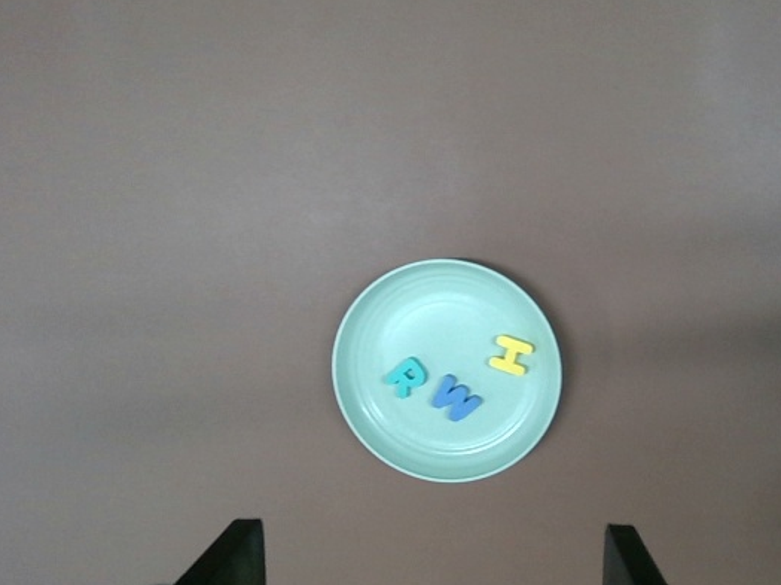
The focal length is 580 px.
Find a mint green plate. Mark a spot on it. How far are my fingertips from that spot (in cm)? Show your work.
Where the fingertips would meet: at (435, 553), depth ≈ 16.4 cm
Mint green plate: at (439, 313), depth ≈ 51.2 cm
Forward = object depth - fingertip depth = 51.2 - 16.4 = 34.8 cm
Right of the fingertips ≈ -1.8 cm
Down from the fingertips ≈ -8.2 cm
Total distance = √(forward² + right² + down²) = √(34.8² + (-1.8)² + (-8.2)²) = 35.8 cm
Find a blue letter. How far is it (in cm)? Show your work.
Position in the image: (455, 396)
Edges: (439, 388), (470, 412)
Span in the image = √((470 - 439)² + (412 - 388)²) = 39 px
Actual span ≈ 3.5 cm
Distance = focal length · actual span / span in the image = 580 · 3.5 / 39 = 52.1 cm
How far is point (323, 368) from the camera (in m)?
0.54
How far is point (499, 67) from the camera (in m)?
0.47
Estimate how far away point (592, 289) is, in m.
0.50
